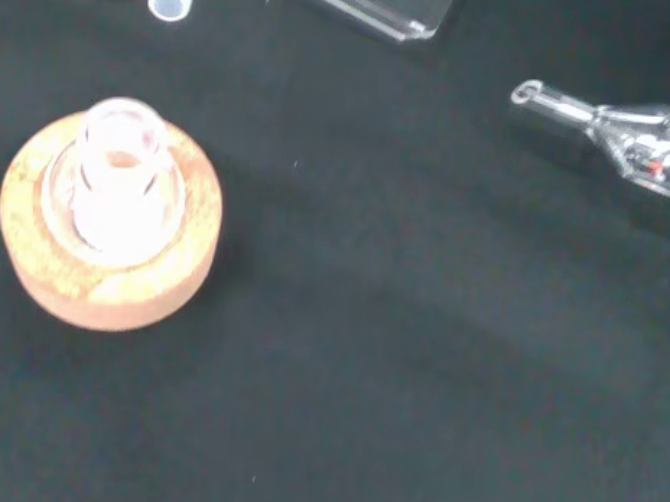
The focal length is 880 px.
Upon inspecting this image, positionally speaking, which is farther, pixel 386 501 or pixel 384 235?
pixel 384 235

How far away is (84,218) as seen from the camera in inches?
12.06

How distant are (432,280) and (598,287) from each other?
7.3 centimetres

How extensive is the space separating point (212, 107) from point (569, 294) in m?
0.170

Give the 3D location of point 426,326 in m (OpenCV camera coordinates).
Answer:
(0.037, 0.031, 0.357)

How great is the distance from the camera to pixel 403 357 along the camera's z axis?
35.0cm

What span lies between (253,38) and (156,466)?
0.190 meters

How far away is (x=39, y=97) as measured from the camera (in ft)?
1.172

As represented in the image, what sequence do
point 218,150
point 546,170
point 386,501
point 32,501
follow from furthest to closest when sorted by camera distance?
point 546,170 > point 218,150 > point 386,501 > point 32,501

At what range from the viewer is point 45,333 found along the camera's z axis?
12.73 inches

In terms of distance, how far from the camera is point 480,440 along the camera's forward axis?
345mm

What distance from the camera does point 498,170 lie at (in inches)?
15.43

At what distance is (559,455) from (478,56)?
183mm

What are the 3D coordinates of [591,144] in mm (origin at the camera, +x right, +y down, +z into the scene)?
(117, -49, 407)

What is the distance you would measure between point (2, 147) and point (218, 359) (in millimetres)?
121

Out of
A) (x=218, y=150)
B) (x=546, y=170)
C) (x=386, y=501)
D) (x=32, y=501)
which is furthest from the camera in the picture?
(x=546, y=170)

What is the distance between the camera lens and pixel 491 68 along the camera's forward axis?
0.412m

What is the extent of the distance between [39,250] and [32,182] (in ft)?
0.083

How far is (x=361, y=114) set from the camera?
15.25 inches

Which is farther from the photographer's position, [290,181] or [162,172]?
[290,181]

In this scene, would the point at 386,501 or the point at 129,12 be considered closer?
the point at 386,501

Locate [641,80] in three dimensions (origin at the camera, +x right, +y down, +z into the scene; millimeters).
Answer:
(146, -82, 428)

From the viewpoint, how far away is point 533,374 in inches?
14.15
